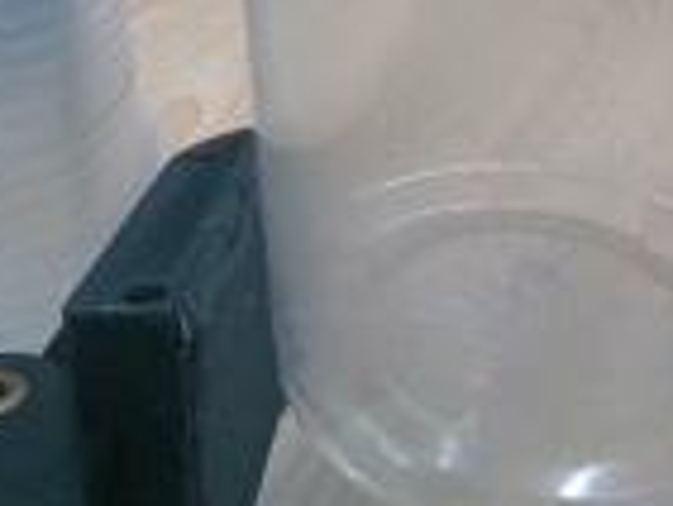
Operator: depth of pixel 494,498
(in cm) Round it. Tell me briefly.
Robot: Pixel 494,498 appears at a camera distance of 9 cm.
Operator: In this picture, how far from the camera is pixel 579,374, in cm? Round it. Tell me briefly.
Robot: The estimated depth of pixel 579,374 from the camera is 8 cm.
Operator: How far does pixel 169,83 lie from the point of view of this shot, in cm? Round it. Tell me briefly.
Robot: Pixel 169,83 is at a depth of 39 cm.
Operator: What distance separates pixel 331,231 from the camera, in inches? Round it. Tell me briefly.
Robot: Seen from the camera, pixel 331,231 lies at a depth of 3 in.
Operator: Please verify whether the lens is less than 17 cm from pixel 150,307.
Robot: yes
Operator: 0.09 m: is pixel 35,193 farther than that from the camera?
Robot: yes
